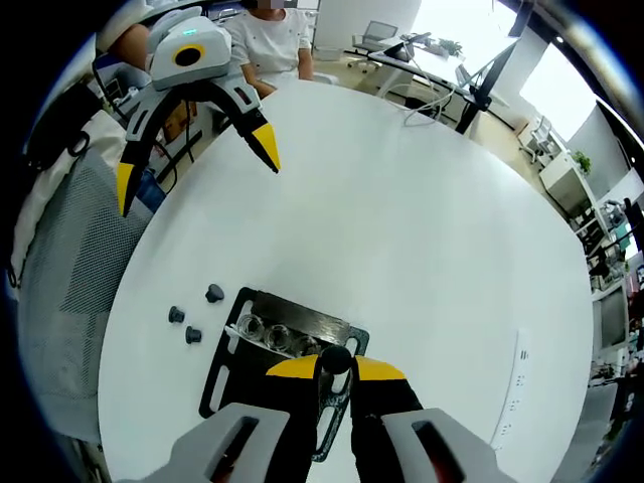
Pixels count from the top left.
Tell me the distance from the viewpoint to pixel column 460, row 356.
20.4 cm
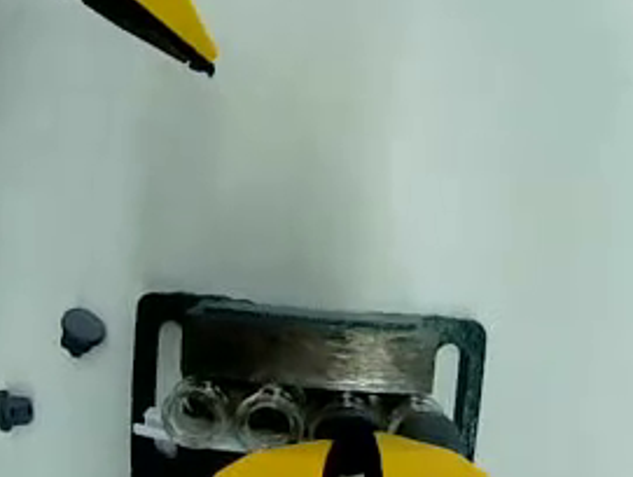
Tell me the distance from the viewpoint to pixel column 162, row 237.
19.4 cm
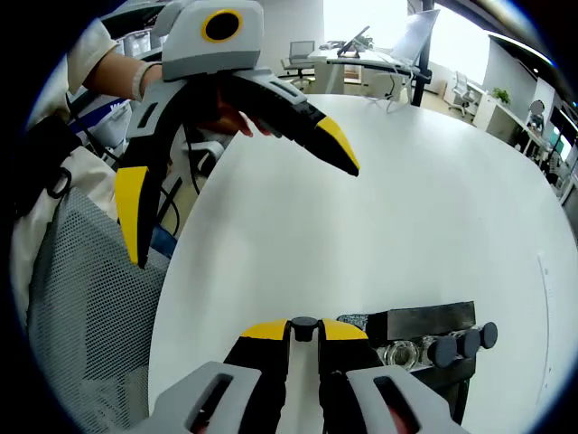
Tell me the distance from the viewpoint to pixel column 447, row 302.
13.2 cm
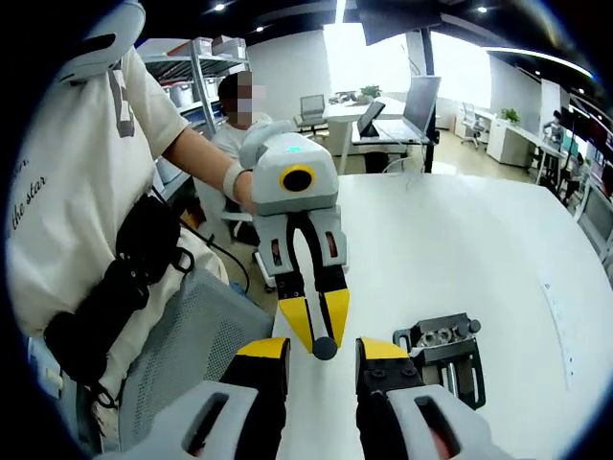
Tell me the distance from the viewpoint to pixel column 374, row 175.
61.5 cm
